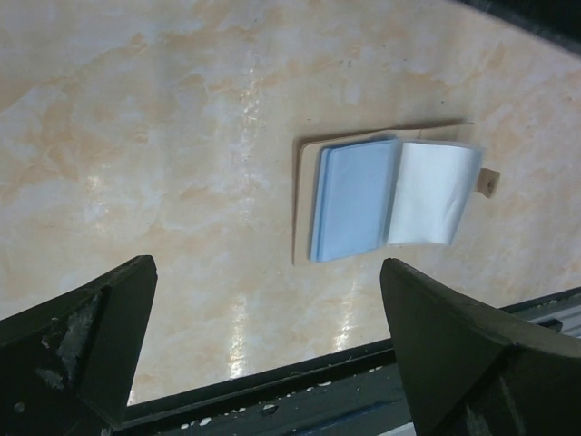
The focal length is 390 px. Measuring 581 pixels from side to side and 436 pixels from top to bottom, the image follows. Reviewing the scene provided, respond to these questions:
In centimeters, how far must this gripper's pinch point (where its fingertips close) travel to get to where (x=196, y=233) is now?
13.0

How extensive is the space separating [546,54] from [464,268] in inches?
8.30

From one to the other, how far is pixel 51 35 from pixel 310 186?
18.1 centimetres

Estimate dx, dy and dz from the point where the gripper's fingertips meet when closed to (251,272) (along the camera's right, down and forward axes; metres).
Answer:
(-0.020, 0.023, 0.153)

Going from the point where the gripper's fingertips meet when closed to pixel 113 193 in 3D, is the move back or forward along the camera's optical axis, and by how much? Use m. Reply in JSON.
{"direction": "forward", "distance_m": 0.081}

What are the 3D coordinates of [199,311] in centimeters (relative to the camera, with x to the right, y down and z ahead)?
(-7.0, 7.1, 29.5)

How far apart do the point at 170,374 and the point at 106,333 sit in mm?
232

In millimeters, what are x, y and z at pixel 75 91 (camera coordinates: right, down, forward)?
(-113, -67, 198)

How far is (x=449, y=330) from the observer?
0.312 feet

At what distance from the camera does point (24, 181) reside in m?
0.205

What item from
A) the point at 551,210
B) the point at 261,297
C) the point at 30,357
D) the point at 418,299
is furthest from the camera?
the point at 551,210

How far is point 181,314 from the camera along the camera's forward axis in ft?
0.948

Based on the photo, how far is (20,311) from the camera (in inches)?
9.17

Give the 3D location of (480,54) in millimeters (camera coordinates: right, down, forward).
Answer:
(147, -126, 311)

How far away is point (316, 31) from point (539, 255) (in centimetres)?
40.1

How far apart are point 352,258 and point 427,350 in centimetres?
23.7

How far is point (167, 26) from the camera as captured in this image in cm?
20.5

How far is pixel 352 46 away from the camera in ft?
0.852

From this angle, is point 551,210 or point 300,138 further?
point 551,210

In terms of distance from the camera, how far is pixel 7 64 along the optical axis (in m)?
0.180

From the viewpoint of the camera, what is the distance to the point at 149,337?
28.4 centimetres

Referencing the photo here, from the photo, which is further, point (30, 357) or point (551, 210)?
point (551, 210)

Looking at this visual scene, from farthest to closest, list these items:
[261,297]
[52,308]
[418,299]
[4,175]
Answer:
[261,297] → [4,175] → [418,299] → [52,308]

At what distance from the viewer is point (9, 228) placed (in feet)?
0.692

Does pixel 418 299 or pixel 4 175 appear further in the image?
pixel 4 175

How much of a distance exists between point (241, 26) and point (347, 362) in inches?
13.06

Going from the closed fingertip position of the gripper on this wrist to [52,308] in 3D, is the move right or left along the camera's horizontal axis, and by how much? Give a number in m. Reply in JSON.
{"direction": "left", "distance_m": 0.047}
